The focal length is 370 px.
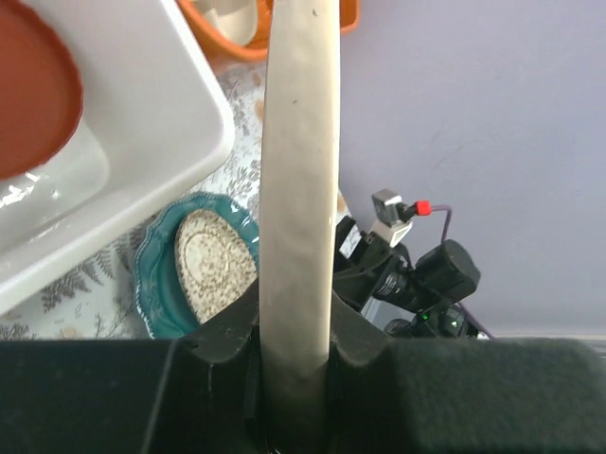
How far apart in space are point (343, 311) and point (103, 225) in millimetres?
154

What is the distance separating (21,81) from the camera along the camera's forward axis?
0.270 m

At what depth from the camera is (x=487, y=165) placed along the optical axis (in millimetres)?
635

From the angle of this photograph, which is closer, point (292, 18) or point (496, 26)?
point (292, 18)

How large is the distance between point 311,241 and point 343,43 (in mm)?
644

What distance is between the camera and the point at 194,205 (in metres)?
0.422

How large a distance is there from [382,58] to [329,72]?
615 millimetres

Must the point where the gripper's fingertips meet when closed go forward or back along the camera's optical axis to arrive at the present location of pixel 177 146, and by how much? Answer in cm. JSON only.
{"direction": "forward", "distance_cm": 15.0}

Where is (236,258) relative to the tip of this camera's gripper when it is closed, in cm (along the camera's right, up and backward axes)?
(-7.3, -1.7, -31.6)

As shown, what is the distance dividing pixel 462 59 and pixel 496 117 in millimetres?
108

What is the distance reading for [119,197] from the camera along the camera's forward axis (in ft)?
0.872

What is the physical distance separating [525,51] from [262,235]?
61.7 centimetres

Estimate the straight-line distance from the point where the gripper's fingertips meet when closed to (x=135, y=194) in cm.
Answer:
14.5

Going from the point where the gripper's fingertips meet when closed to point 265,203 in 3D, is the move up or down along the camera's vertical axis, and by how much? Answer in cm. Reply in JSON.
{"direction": "up", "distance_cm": 2.3}

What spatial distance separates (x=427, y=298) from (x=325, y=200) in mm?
463

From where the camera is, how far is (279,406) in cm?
8.1

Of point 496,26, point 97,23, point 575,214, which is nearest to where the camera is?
point 97,23

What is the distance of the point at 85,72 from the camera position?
1.001 ft

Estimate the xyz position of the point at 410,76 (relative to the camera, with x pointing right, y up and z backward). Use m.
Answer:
(0.190, 0.255, -0.610)

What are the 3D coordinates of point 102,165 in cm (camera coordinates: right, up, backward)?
(-18.1, 6.1, -34.6)

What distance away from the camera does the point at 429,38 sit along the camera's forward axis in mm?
568

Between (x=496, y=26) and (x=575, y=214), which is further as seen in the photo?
(x=575, y=214)

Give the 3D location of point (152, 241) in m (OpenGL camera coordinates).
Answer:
(-0.144, -0.011, -0.374)

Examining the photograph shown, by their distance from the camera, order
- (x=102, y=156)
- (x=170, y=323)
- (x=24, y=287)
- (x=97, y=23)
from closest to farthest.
1. (x=24, y=287)
2. (x=97, y=23)
3. (x=102, y=156)
4. (x=170, y=323)

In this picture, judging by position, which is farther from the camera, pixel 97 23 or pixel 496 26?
pixel 496 26

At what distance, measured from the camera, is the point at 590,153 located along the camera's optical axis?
21.82 inches

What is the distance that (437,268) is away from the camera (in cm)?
45.7
